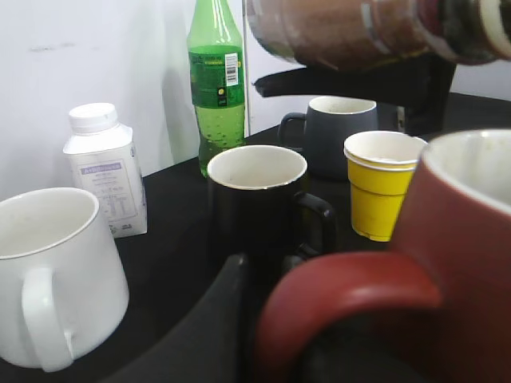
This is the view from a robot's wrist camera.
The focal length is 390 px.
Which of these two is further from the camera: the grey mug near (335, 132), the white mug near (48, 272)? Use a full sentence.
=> Between the grey mug near (335, 132) and the white mug near (48, 272), the more distant from the lens is the grey mug.
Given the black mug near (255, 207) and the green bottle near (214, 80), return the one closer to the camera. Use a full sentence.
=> Weighing the black mug near (255, 207) against the green bottle near (214, 80) for camera distance, the nearer is the black mug.
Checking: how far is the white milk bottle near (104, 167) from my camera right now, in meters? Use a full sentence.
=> Measured from the camera, the white milk bottle near (104, 167) is 0.343 meters away.
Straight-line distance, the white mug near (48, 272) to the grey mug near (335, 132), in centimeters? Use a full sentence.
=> The direct distance between the white mug near (48, 272) and the grey mug near (335, 132) works out to 32.3 centimeters.
